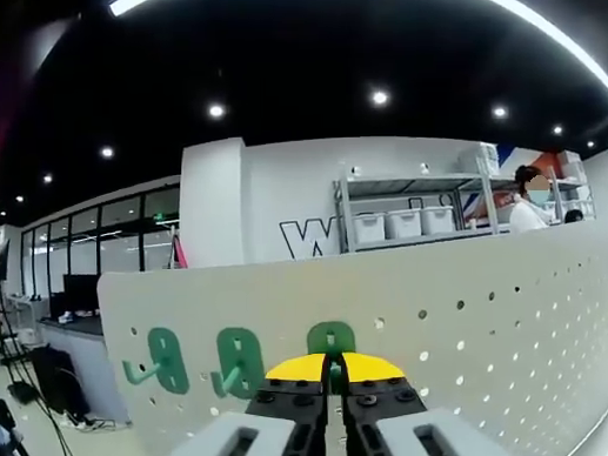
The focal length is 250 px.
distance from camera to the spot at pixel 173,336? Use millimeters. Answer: 123 millimeters
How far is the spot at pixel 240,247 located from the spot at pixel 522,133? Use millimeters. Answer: 4457 millimeters
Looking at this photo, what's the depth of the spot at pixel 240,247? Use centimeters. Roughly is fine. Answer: 234 centimeters
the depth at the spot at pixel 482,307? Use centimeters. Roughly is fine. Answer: 12 centimeters
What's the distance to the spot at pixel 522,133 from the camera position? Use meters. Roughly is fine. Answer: 2.62 meters
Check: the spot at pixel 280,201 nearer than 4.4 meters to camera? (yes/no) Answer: Yes
